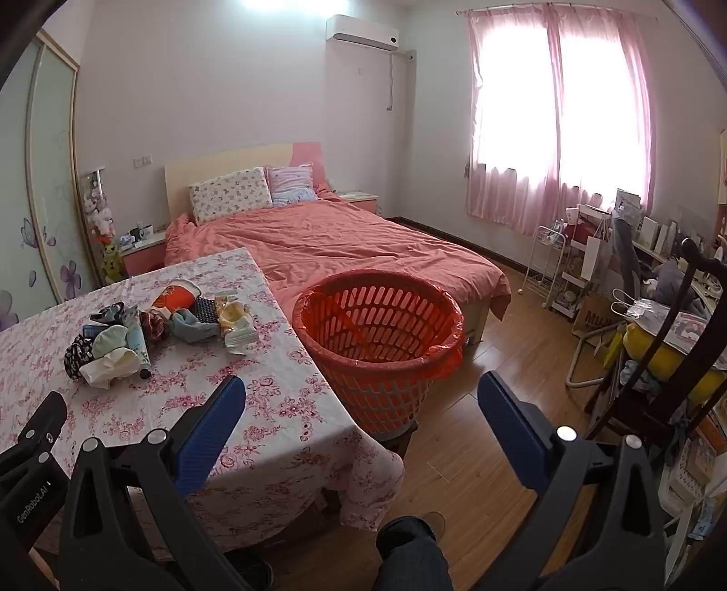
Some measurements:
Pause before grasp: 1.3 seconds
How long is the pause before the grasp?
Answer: 1.3 seconds
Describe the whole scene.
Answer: This is a bedroom with a bed, a window with sheer curtains, and a cluttered area of shelves and a chair on the right. In front, a table with a floral cloth holds a small pile of fabrics and packages, and a lined basket stands beside it. The two jaws of a gripper are visible at the bottom of the view.
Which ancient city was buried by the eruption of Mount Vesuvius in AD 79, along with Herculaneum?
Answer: The city was Pompeii.
Checking: how far is the red bag located at [380, 337] from my camera right now? (Unit: meters) Return JSON.
Answer: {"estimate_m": 0.62}
Determine the additional camera distance of the bed located at [346, 246] over pixel [460, 267]. (Unit: meters) Return JSON.
Answer: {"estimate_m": 0.22}
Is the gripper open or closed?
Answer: It is open.
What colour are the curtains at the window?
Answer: The curtains are pink.
